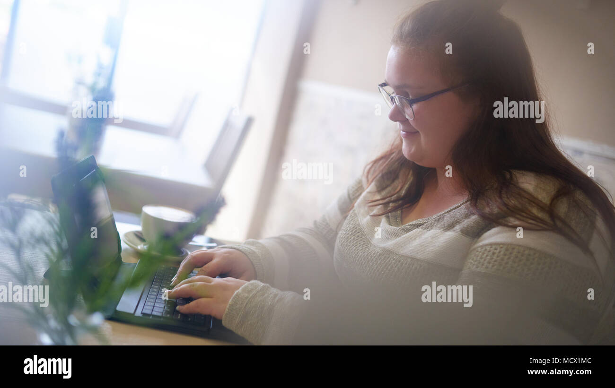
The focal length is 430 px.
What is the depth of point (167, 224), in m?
0.96
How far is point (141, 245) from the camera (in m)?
0.99
